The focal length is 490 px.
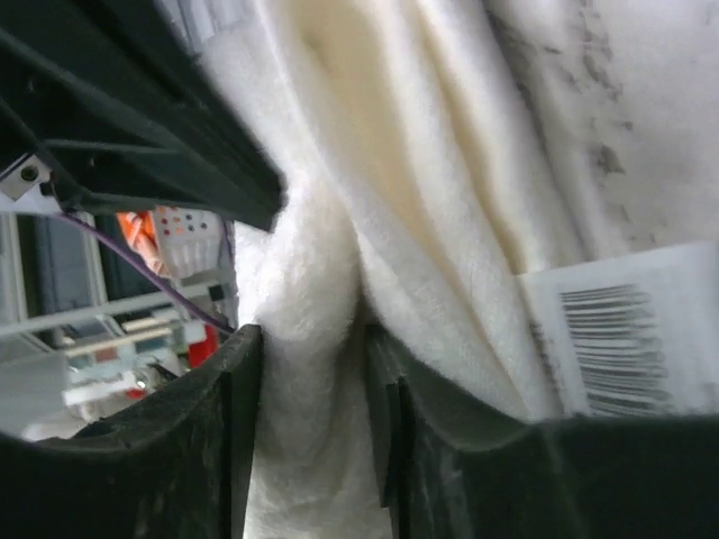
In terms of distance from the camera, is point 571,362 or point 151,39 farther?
point 151,39

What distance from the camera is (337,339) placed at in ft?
0.42

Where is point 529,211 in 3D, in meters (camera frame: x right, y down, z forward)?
(0.029, -0.010, 0.085)

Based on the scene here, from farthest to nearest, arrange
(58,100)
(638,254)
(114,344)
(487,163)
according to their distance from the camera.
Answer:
(114,344) > (58,100) > (487,163) > (638,254)

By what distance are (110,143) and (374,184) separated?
0.285ft

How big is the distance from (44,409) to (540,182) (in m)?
2.73

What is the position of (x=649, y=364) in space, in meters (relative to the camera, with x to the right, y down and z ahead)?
(0.041, 0.013, 0.069)

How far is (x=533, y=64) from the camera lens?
8.0 centimetres

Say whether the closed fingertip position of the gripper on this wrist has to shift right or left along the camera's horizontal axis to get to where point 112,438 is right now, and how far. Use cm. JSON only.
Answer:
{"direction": "left", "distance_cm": 2.0}

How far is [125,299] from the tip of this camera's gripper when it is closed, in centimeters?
215.5

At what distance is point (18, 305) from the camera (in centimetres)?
196.8

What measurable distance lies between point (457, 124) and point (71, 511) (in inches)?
3.32

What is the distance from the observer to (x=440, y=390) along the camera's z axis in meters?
0.09

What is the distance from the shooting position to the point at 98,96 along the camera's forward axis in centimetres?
12.3

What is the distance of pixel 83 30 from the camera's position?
0.385 feet

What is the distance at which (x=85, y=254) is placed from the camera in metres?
2.09

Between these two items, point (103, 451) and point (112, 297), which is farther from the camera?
point (112, 297)

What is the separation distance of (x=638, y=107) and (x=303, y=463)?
0.11m

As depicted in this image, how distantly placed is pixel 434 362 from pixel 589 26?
0.219 feet

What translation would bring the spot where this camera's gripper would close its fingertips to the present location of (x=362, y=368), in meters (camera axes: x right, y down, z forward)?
(0.014, 0.008, -0.014)

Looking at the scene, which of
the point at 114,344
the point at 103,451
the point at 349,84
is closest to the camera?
the point at 103,451

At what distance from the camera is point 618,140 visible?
0.07 meters

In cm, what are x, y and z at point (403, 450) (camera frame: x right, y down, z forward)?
(0.7, 2.9, 7.9)

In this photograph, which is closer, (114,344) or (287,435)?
(287,435)

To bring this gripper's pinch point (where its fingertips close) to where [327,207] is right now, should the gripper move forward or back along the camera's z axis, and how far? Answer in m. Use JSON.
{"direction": "back", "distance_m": 0.021}

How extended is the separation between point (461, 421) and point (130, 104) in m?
0.11

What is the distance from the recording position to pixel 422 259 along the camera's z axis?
0.10 meters
